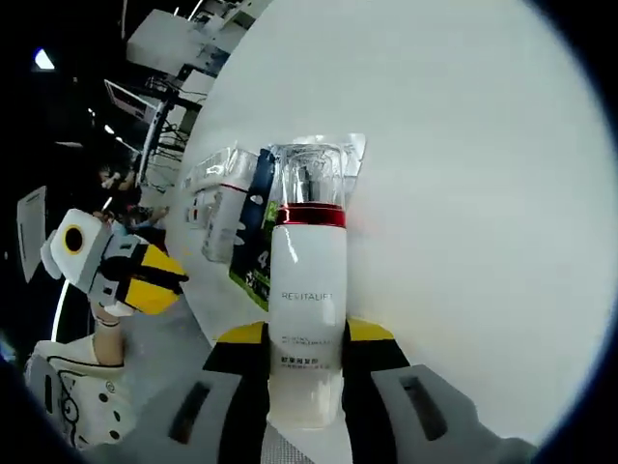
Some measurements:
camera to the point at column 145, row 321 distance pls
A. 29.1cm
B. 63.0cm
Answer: A. 29.1cm
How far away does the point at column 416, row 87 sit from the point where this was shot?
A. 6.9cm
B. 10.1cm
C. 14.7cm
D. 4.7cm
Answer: B. 10.1cm
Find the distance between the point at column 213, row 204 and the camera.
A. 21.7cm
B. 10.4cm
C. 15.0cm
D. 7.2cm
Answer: A. 21.7cm
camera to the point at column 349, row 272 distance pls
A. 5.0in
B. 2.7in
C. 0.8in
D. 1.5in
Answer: A. 5.0in
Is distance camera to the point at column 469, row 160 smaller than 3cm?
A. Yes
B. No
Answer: B. No
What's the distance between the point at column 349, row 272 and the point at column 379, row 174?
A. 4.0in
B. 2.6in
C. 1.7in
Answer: B. 2.6in
